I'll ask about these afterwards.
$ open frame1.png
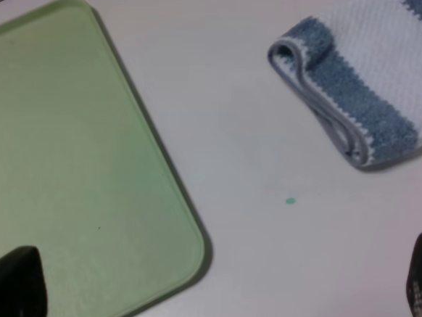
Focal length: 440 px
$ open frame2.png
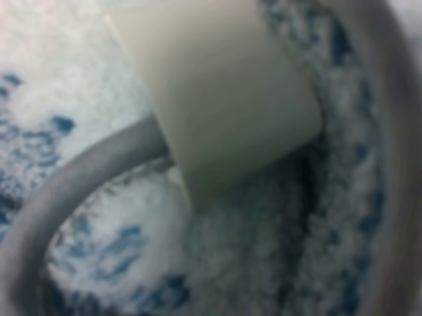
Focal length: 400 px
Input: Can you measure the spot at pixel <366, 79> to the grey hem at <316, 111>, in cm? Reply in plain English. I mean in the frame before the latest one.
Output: Roughly 5.2 centimeters in a straight line.
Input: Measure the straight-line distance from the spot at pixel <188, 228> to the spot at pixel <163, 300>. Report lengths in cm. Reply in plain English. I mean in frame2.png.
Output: approx 1.5 centimeters
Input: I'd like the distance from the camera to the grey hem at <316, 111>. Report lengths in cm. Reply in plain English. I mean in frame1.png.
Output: I'd say 42.9 centimeters.
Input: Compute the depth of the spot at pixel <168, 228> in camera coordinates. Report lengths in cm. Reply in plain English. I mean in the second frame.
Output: 7.1 centimeters from the camera.
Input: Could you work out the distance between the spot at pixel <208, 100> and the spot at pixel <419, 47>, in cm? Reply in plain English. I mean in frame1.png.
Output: Around 21.1 centimeters.
